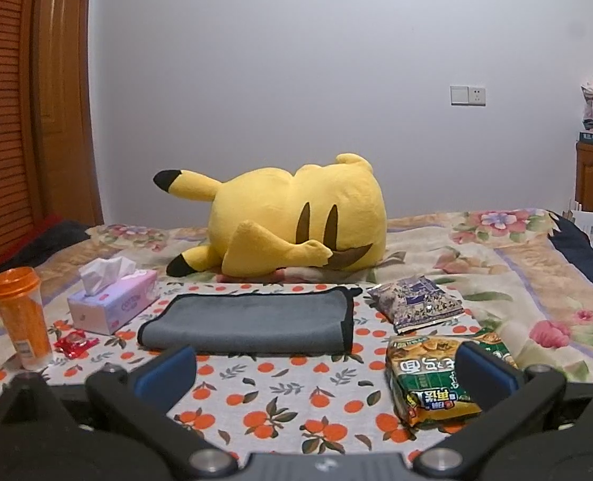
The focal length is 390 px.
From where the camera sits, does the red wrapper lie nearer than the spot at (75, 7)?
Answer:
Yep.
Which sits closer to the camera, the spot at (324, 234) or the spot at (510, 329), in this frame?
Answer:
The spot at (510, 329).
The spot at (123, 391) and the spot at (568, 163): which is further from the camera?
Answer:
The spot at (568, 163).
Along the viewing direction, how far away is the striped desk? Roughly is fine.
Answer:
Can't see any striped desk.
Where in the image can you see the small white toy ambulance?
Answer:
No small white toy ambulance visible.
